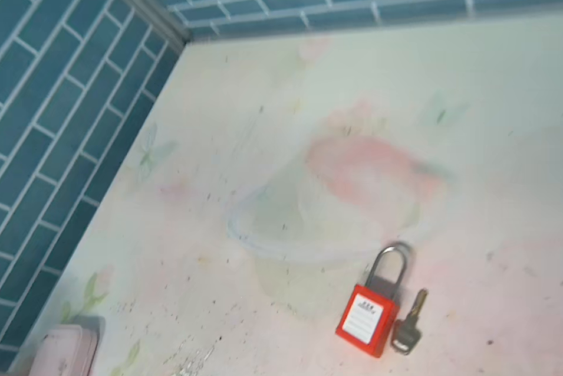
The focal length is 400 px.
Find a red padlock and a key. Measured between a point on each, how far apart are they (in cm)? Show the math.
Red padlock: at (372, 308), depth: about 34.1 cm
Key: at (404, 337), depth: about 33.6 cm
Difference across the image: about 3.3 cm
Depth difference = 34.1 - 33.6 = 0.5 cm
Straight-line distance = sqrt(difference across the image^2 + depth difference^2) = sqrt(3.3^2 + 0.5^2) = 3.3 cm
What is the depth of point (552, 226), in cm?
31.7
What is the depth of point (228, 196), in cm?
52.2
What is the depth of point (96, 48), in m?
0.699
